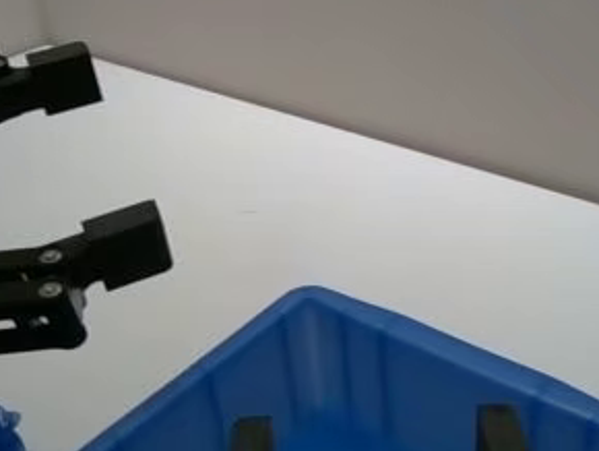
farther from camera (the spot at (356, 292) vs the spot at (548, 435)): The spot at (356, 292)
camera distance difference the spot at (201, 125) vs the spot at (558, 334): 26.0 centimetres
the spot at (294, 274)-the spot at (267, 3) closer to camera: The spot at (294, 274)
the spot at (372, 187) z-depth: 59.2 centimetres
